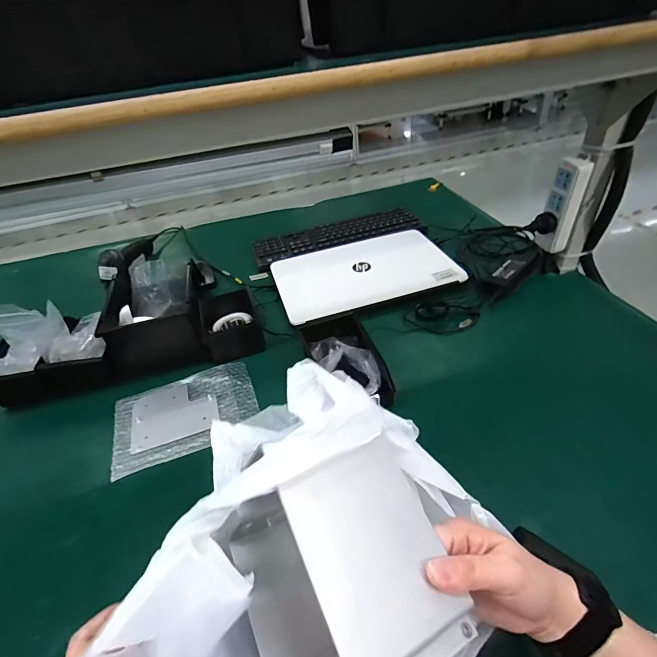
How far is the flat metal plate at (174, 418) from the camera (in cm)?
63.2
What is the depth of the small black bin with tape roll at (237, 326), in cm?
73.0
